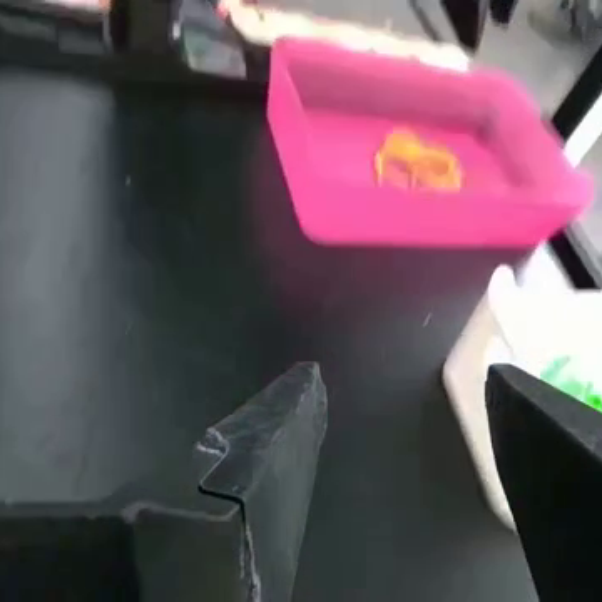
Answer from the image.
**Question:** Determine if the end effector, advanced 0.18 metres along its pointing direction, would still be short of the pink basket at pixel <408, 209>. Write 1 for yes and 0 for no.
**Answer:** 1

